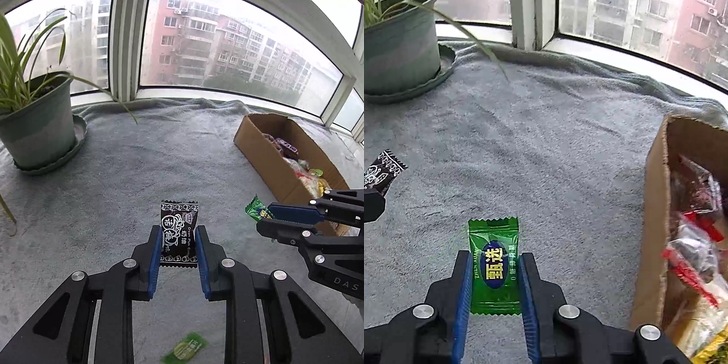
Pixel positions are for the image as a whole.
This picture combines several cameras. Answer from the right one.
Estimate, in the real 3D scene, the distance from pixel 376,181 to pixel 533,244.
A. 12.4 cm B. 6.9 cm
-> A
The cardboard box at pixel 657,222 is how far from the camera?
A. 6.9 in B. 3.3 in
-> A
